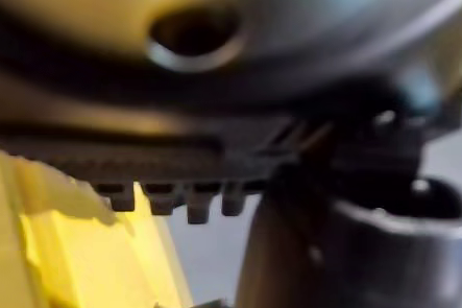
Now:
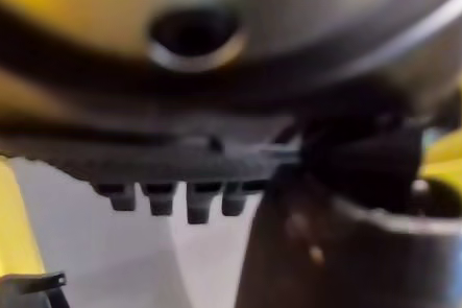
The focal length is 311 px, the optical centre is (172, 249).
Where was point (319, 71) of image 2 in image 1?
on the gripper
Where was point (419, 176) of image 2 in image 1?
on the gripper
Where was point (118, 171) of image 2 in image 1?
on the gripper
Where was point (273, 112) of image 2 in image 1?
on the gripper
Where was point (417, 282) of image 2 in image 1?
on the gripper
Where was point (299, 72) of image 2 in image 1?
on the gripper
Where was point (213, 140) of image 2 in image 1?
on the gripper
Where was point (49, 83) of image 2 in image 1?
on the gripper
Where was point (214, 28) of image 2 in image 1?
on the gripper
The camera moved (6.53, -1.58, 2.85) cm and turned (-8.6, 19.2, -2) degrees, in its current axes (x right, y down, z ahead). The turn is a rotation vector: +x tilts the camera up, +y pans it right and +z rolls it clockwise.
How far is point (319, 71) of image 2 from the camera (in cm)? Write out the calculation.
Match in image 1: it moves with the camera, so can't triangulate
Depth by eye ≈ 4.4 cm
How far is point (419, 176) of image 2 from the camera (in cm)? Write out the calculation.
Match in image 1: it moves with the camera, so can't triangulate
Depth by eye ≈ 5.4 cm
